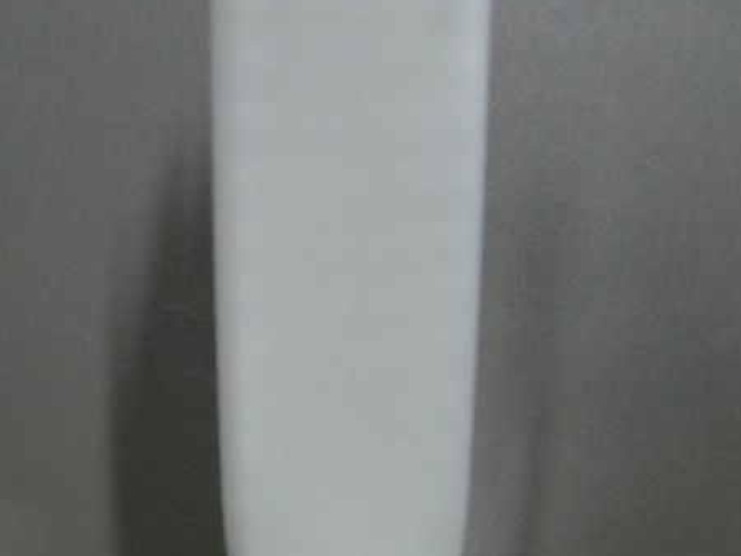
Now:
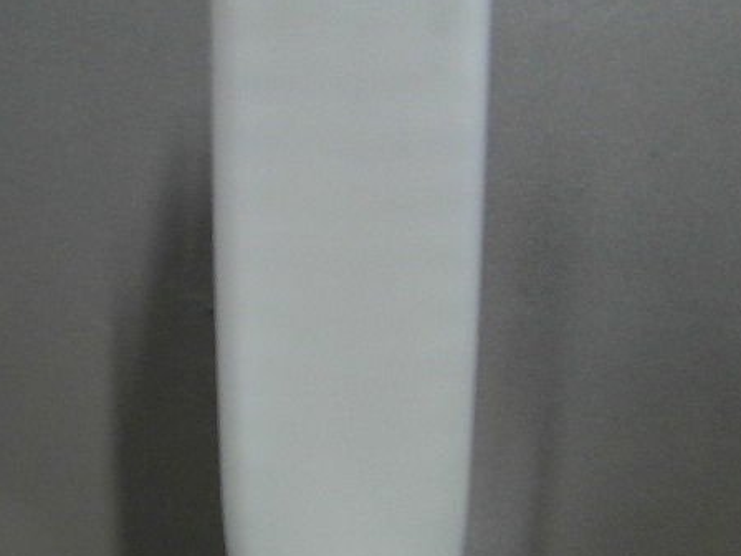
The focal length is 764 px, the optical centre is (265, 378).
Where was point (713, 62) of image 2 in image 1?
[696, 75]
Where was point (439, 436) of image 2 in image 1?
moved
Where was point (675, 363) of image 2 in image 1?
[658, 374]
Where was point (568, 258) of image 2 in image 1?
[552, 271]
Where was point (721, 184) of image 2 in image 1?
[704, 197]
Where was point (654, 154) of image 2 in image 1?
[637, 167]
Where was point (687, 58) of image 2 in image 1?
[670, 72]
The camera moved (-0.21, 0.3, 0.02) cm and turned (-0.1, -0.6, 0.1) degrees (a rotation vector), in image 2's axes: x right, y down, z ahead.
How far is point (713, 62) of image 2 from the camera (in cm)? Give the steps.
Match in image 1: (696, 75)
Lens distortion: small
Corrected for the turn = (696, 75) rotated by (0.1, 0.6, -0.1) degrees = (706, 71)
Parallax in y = 71 - 62 = 9 px, too small to triangulate
Estimated depth ≈ 21.7 cm
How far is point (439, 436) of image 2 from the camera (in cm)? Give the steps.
Match in image 1: it moved, so can't triangulate
Estimated depth ≈ 10.5 cm
